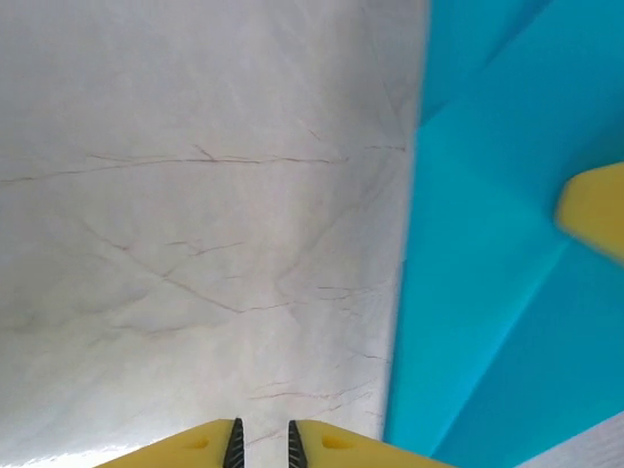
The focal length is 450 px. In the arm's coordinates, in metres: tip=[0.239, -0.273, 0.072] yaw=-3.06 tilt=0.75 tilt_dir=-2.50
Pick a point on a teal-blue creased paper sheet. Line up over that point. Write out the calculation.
Teal-blue creased paper sheet: at (512, 360)
Where the gripper would land: (152, 377)
Offset right in the image: about 0.100 m
Offset up in the image: about 0.001 m
Image right, in the arm's axes = (cos(yaw), sin(yaw)) = (cos(-3.06), sin(-3.06)) = (-0.997, -0.082)
Image up, in the arm's axes = (-sin(yaw), cos(yaw)) = (0.082, -0.997)
Move = offset right * image right + offset up * image up = 0.100 * (-0.997, -0.082) + 0.001 * (0.082, -0.997) = (-0.100, -0.009) m
New position = tip + move = (0.239, -0.273) + (-0.100, -0.009) = (0.139, -0.282) m
Distance to move = sqrt((-0.100)^2 + (-0.009)^2) = 0.100 m
Lined up before the move (within 0.02 m)? 0.100 >= 0.02, so no
